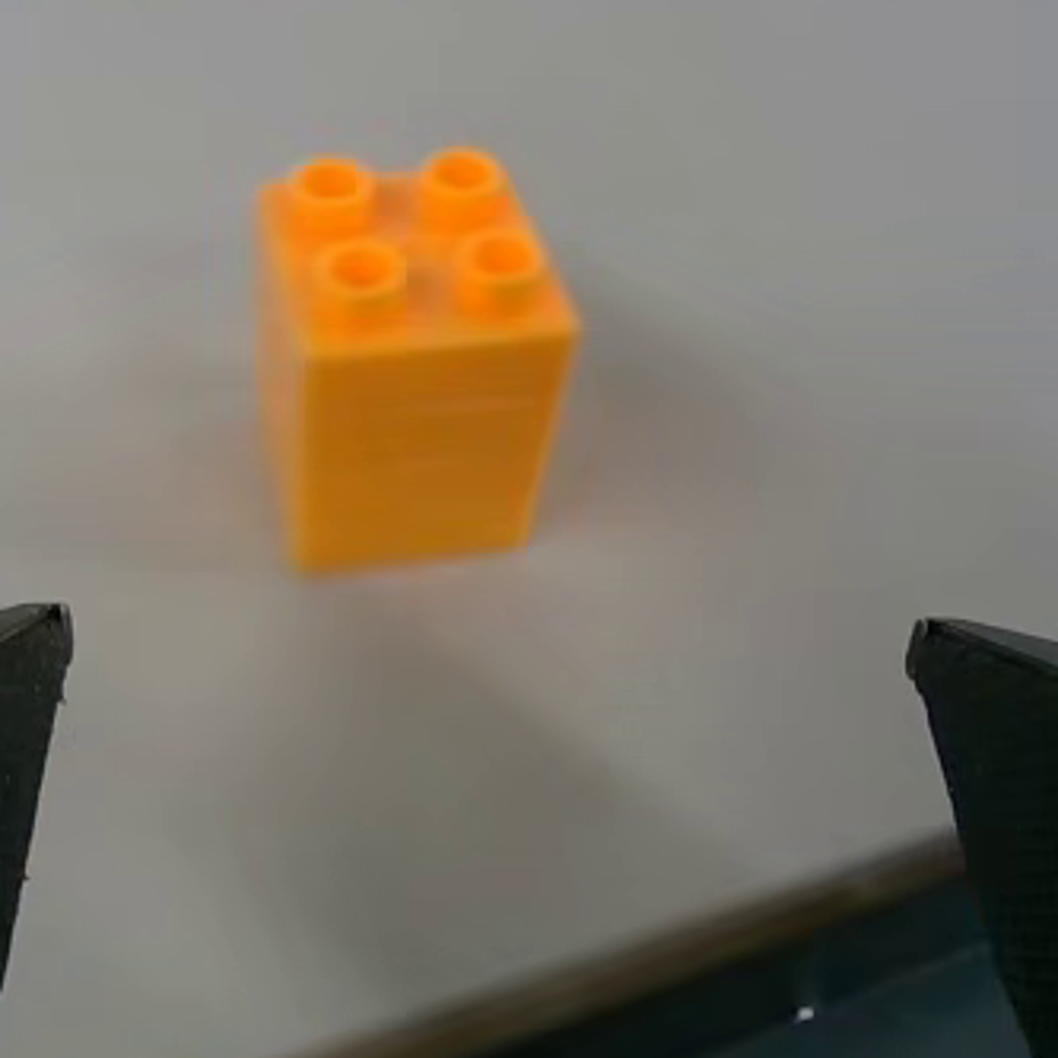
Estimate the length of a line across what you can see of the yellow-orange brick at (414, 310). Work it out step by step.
Physical size ~ 4.6 cm
Edges: (405, 176), (433, 553)
Size in pixels = sqrt((433 - 405)**2 + (553 - 176)**2) = 378 px
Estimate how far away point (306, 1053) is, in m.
0.118
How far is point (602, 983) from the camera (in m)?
0.127
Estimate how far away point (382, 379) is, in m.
0.136
